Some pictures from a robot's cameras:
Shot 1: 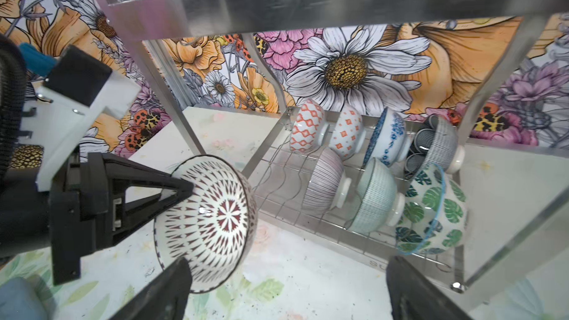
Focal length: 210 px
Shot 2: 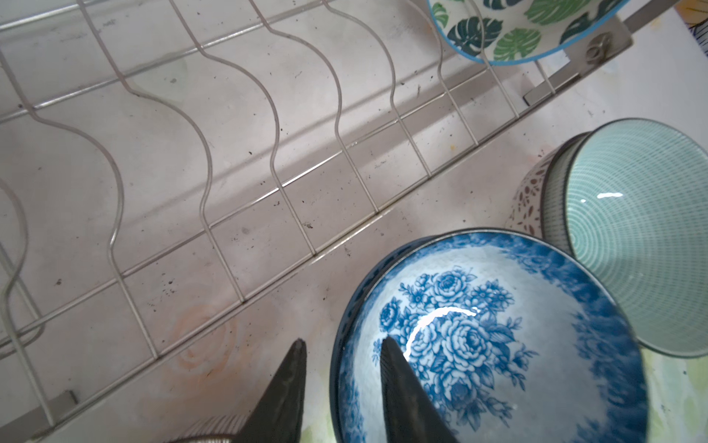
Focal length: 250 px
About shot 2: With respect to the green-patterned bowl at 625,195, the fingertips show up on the left side of the frame.
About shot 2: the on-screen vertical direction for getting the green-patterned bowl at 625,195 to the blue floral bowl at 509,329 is down
